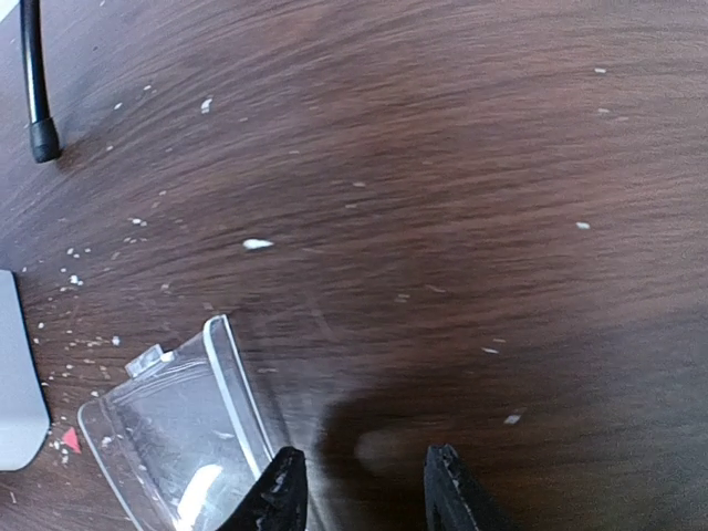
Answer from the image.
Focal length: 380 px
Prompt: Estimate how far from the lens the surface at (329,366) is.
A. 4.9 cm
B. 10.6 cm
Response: B

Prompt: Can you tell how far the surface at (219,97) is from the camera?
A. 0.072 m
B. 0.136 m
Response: B

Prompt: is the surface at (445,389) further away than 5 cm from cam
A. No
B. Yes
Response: B

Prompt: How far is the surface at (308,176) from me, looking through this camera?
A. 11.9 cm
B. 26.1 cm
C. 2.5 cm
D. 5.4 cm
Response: A

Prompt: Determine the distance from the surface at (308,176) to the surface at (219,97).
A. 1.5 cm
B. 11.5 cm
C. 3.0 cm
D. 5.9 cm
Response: D

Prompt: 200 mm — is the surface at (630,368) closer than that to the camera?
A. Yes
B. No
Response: A

